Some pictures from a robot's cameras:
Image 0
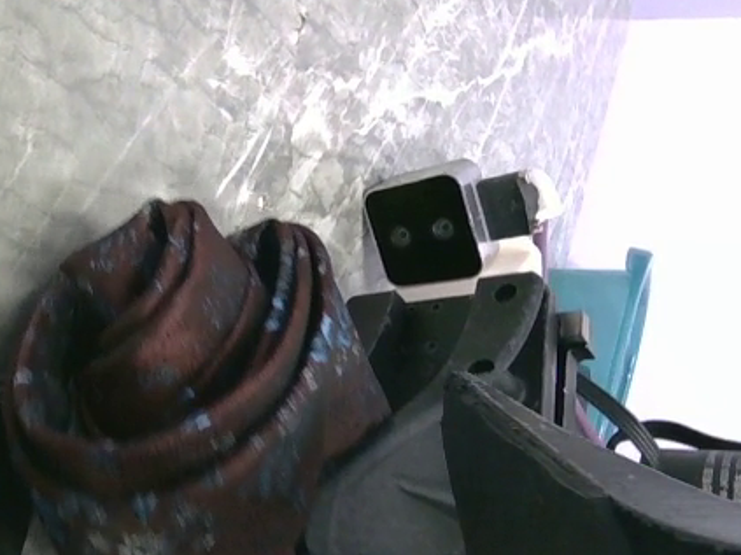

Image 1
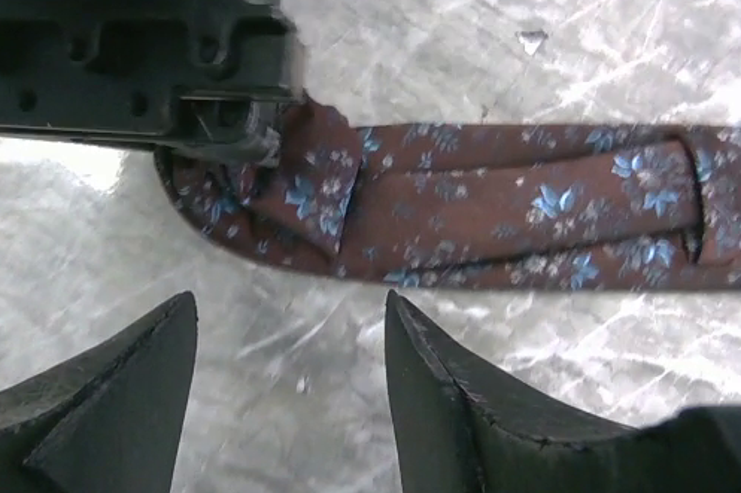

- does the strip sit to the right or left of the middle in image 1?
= right
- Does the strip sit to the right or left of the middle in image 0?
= left
